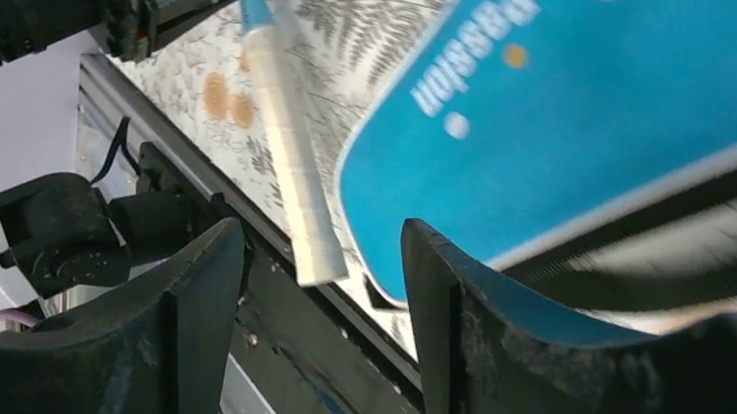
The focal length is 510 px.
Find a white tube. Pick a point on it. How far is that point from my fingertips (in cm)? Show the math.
Where the fingertips would meet: pixel (317, 234), depth: about 14.9 cm
White tube: pixel (316, 252), depth: about 28.4 cm
Ahead = object depth - fingertip depth = 28.4 - 14.9 = 13.5 cm
Right of the fingertips: about -0.2 cm
Down from the fingertips: about 2.8 cm
Total distance = sqrt(ahead^2 + right^2 + down^2) = sqrt(13.5^2 + (-0.2)^2 + 2.8^2) = 13.8 cm
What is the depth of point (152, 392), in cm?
7.9
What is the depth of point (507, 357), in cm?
6.8
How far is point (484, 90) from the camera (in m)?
0.210
